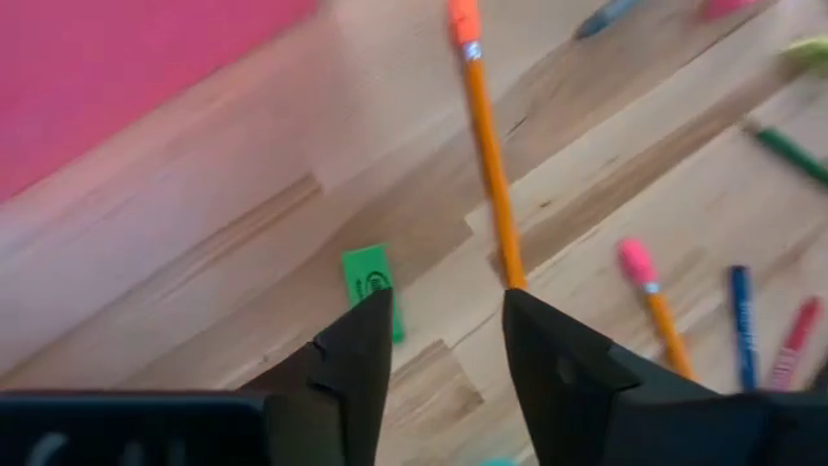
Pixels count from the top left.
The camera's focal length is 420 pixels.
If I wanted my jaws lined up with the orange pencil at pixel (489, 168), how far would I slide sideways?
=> Right: 25mm
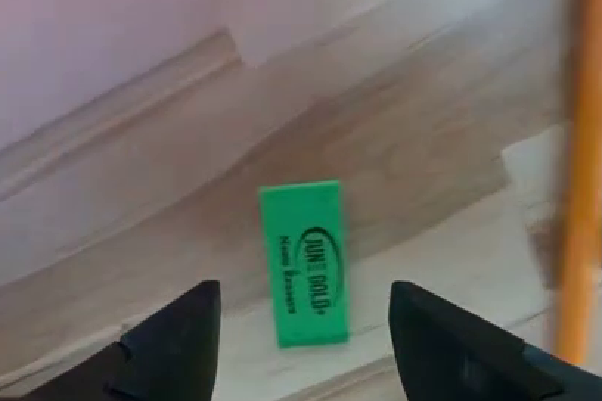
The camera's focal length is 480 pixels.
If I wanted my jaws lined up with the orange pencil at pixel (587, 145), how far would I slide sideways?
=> Right: 69mm
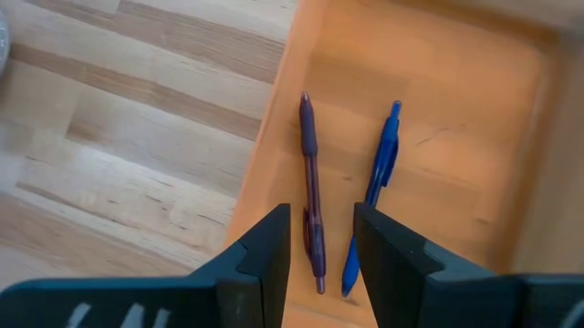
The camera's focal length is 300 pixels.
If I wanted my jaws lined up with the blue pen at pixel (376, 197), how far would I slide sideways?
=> Right: 46mm
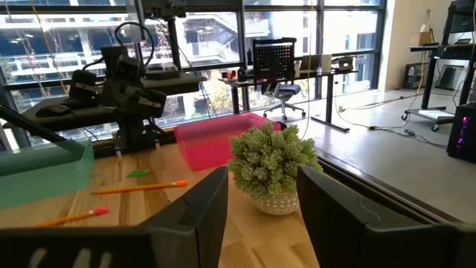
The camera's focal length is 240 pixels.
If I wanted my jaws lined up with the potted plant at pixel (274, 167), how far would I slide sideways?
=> Right: 34mm
